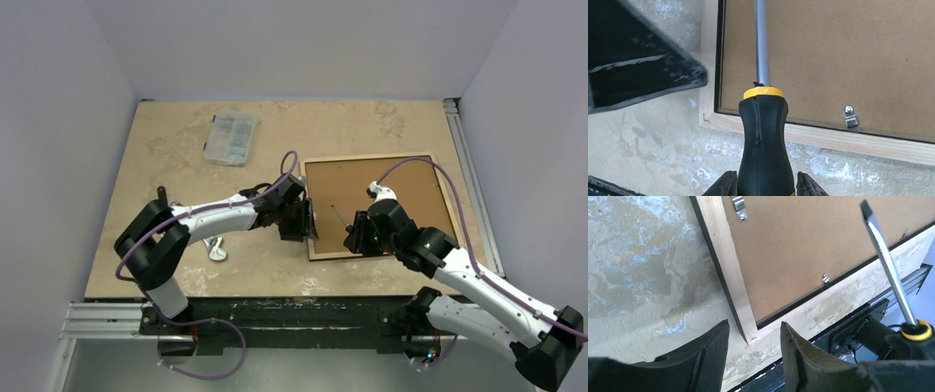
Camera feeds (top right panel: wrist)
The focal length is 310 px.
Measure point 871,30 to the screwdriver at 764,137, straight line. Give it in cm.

about 13.7 centimeters

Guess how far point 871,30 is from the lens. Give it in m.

about 0.214 meters

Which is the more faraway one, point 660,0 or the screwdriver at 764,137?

point 660,0

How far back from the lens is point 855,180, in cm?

about 23.6 centimeters

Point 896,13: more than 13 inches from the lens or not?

no

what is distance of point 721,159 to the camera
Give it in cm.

about 28.2 centimeters

